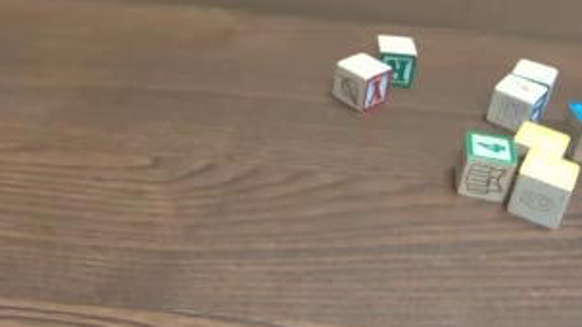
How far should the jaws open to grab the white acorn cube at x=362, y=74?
Roughly 0.042 meters
